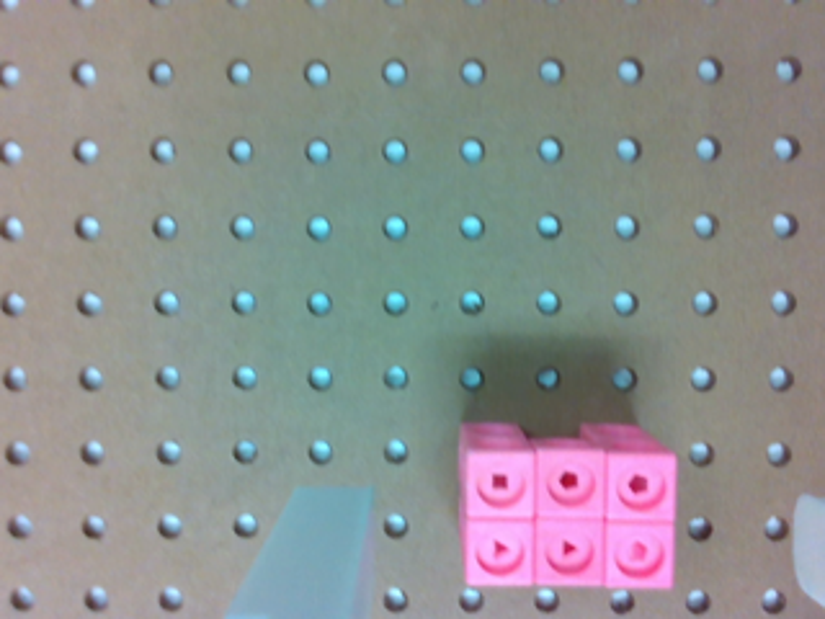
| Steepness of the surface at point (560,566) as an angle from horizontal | 2 deg |
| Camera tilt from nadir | 3 deg |
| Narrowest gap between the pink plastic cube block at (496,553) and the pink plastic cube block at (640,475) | 21 mm |
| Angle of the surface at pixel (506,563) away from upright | 81 deg |
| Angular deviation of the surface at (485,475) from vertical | 79 deg |
